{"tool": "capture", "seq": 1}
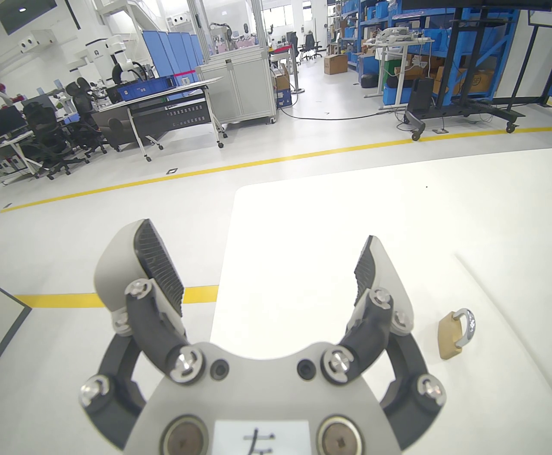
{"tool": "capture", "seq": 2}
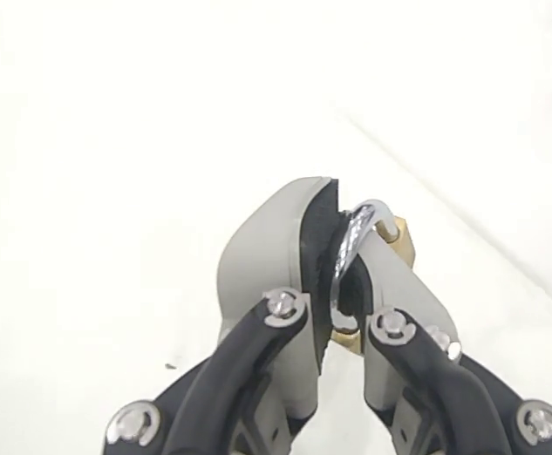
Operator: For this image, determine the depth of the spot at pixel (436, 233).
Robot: 0.7 feet.
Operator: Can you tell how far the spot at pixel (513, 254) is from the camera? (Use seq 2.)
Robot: 0.6 feet.
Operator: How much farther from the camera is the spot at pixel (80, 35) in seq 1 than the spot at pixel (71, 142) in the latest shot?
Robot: 11.9 feet.
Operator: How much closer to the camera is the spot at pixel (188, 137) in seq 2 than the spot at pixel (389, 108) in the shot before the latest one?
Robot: 7.7 feet.
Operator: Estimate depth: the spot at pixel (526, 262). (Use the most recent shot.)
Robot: 0.6 feet.
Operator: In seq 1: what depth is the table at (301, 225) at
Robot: 1.3 feet.
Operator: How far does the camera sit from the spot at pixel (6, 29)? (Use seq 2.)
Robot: 0.9 feet.
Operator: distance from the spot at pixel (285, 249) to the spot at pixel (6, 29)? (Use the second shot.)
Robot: 0.9 feet.
